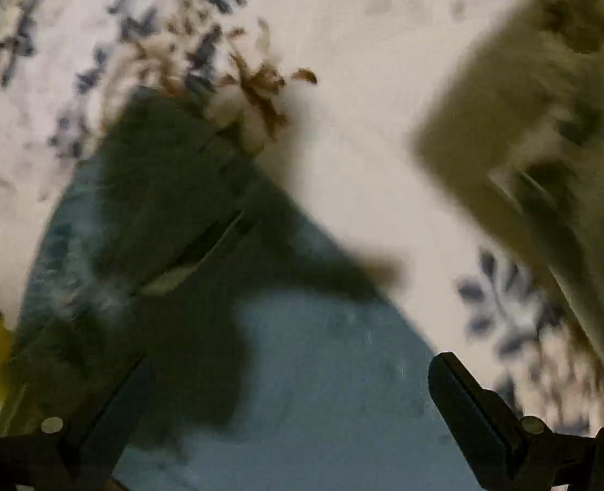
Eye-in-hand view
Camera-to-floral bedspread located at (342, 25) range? It's about 0.142 meters away.
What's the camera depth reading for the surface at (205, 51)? Estimated at 0.156 meters.
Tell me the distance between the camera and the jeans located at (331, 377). The depth is 0.176 meters.
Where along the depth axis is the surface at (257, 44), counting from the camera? Somewhere near 0.149 meters.
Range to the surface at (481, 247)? The depth is 0.156 meters.
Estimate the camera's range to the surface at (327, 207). Close to 0.160 meters.
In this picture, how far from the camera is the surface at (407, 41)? Estimated at 0.140 meters.
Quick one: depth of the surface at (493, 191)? That's 0.152 meters.
